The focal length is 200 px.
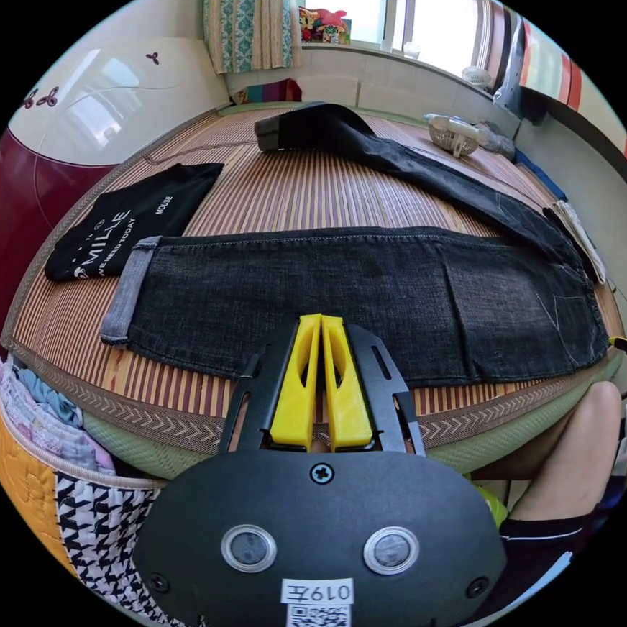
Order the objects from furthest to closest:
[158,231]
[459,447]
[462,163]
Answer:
[462,163] > [158,231] > [459,447]

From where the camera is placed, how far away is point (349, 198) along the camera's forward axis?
33.1 centimetres

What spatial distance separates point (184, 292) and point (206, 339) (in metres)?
0.077

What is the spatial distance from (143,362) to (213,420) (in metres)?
0.114

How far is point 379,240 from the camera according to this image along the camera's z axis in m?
0.270

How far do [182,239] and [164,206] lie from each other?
0.521ft

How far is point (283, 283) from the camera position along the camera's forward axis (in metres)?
0.241

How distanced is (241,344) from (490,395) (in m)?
0.311

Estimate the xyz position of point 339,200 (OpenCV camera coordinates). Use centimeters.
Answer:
(4.4, -19.9, 32.7)

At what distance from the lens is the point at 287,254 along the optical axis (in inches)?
10.22

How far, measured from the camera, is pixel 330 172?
387 mm

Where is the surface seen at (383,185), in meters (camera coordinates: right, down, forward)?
(0.145, -0.267, 0.360)

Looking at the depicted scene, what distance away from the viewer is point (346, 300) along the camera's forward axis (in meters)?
0.231

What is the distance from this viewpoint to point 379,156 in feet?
1.196

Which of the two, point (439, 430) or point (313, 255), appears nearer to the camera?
point (439, 430)

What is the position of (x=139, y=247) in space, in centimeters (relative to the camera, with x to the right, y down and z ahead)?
(-26.6, -10.2, 23.5)

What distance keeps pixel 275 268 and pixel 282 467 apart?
0.752 ft

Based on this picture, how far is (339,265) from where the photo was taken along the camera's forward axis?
252mm

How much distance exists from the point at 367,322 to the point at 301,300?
0.258ft

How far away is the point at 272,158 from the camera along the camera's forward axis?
43.5 cm

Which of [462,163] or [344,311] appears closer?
[344,311]

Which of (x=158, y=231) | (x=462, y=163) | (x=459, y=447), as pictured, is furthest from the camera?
(x=462, y=163)

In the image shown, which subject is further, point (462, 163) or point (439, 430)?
point (462, 163)
